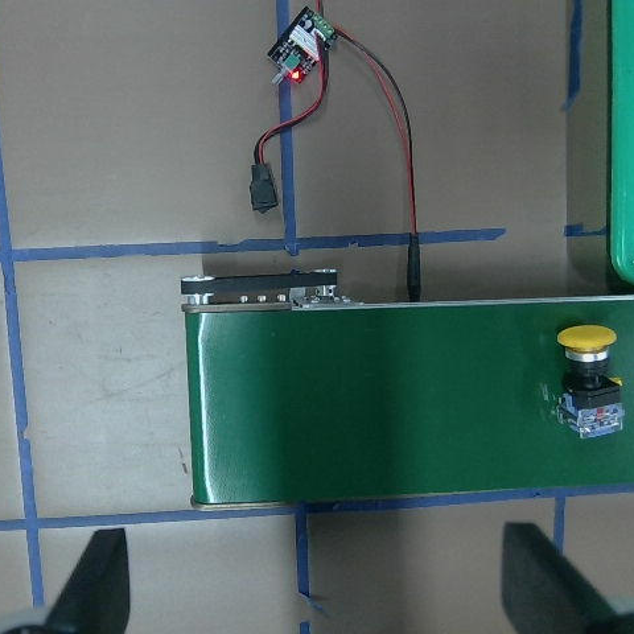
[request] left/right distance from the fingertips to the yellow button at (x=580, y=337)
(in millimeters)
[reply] 224 millimeters to the right
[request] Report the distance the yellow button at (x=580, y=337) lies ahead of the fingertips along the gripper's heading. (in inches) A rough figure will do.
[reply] approximately 12 inches
